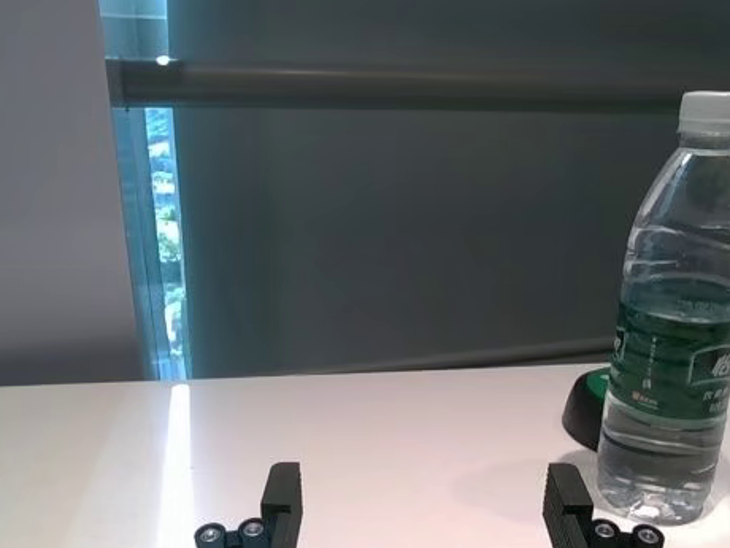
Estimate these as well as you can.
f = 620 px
Nearer to camera: the surface at (284, 378), or the surface at (289, 53)?
Answer: the surface at (284, 378)
At what distance from the camera does the surface at (230, 221) appear, in inches?
Answer: 37.0in
Which is nearer to us in this shot, the surface at (486, 440) or the surface at (343, 143)?
Answer: the surface at (486, 440)
For this image, determine the depth of the surface at (584, 461). Give it in inches.
Answer: 15.5in
What's the spatial distance between the surface at (289, 53) and the surface at (584, 461), in inches?
Answer: 27.5in
What depth does the camera see the surface at (175, 421) at, in inches?
Answer: 17.5in
